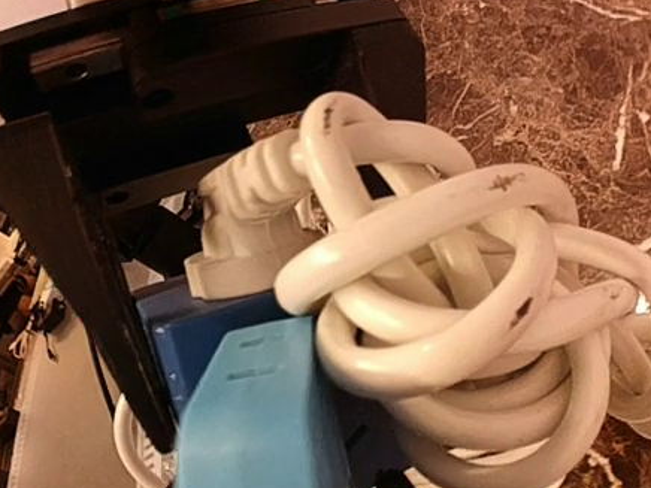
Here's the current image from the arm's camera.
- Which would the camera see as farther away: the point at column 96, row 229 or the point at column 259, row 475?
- The point at column 96, row 229
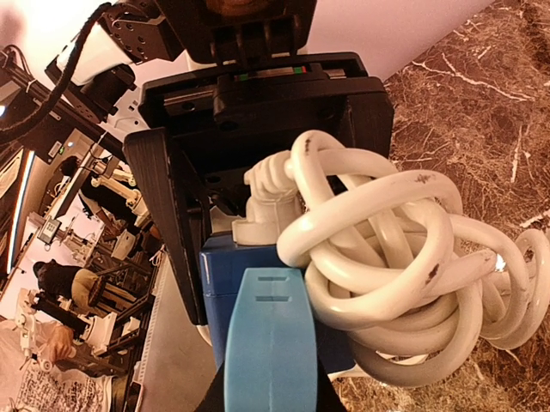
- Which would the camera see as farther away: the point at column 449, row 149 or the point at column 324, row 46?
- The point at column 324, row 46
